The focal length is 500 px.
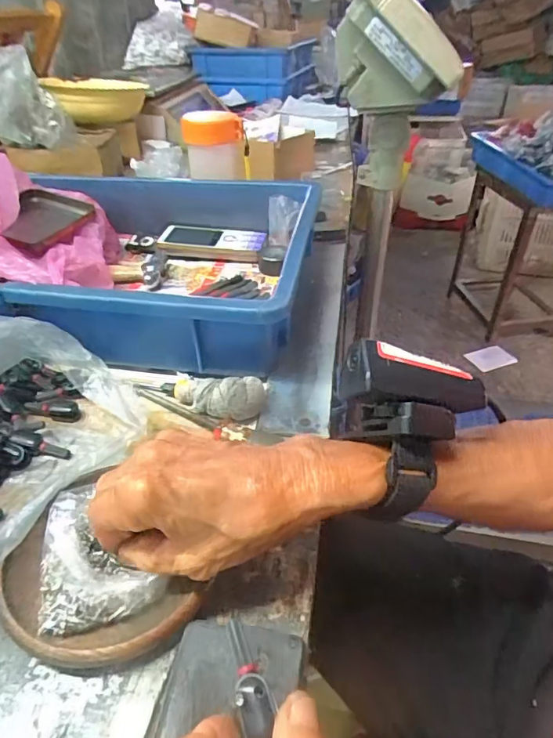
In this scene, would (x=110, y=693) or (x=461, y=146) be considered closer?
(x=110, y=693)

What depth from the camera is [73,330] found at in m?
0.393

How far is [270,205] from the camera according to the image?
547 millimetres

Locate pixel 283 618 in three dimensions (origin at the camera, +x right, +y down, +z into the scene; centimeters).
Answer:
(0.4, 12.7, 25.6)

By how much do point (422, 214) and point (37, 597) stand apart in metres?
2.248

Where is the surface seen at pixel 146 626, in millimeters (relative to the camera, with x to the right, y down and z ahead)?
(-63, 125, 245)

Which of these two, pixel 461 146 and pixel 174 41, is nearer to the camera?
pixel 174 41

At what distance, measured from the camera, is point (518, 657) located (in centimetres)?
31.8

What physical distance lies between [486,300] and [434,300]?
18.2 cm

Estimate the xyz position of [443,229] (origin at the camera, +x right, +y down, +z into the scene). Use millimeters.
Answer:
(757, -633, 2281)

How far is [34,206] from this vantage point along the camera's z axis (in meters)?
0.555

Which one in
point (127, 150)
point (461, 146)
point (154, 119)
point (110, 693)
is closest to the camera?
point (110, 693)

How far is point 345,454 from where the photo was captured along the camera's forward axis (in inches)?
9.81

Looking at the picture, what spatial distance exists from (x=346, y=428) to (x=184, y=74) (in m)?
1.039

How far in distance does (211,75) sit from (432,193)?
1182mm

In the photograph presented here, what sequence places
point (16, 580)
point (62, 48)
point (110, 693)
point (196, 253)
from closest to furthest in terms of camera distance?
point (110, 693)
point (16, 580)
point (196, 253)
point (62, 48)

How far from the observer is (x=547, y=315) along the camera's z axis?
1599mm

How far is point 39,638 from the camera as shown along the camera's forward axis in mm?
232

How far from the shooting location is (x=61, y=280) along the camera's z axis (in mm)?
457

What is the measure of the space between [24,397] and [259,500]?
0.246 meters

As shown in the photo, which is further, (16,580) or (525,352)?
(525,352)

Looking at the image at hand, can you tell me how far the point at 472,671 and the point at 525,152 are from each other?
50.61 inches

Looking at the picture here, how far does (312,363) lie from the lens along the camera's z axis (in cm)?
41.6
